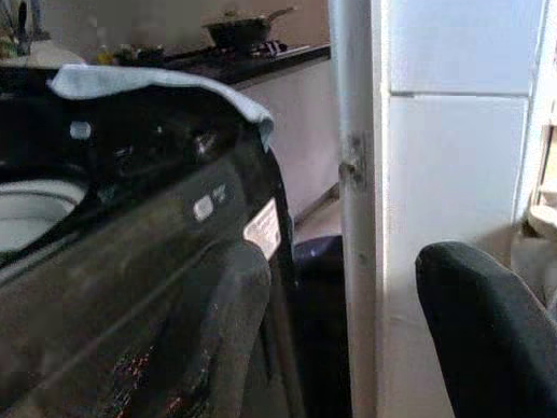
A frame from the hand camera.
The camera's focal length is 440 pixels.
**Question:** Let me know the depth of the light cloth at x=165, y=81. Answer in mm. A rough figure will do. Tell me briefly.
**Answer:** The camera is 439mm from the light cloth at x=165, y=81.

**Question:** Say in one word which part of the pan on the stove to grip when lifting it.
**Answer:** Handle

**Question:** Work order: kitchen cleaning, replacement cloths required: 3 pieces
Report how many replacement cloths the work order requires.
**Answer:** The work order requires 3 pieces.

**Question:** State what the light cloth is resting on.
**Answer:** The black appliance

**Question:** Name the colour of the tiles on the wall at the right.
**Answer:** The wall tiles are white.

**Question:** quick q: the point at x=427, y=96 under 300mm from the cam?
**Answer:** no

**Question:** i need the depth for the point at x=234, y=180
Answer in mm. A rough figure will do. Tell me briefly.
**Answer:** About 384mm.

